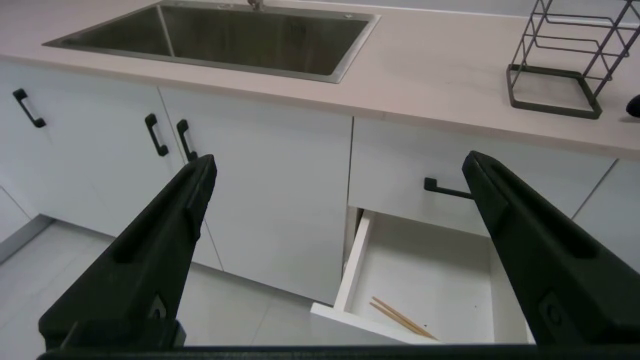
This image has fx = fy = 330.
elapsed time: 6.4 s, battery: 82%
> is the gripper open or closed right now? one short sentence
the gripper is open.
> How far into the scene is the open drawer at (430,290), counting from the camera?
70.4 cm
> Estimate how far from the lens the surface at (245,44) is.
93.0 cm
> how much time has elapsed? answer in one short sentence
6.4 s have elapsed.
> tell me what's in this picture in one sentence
a robot gripper is in front of a kitchen counter with a sink, a black wire rack and white cabinets, and a lower drawer is pulled out with a couple of thin wooden sticks inside.
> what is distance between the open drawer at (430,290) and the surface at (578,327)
68.6 cm
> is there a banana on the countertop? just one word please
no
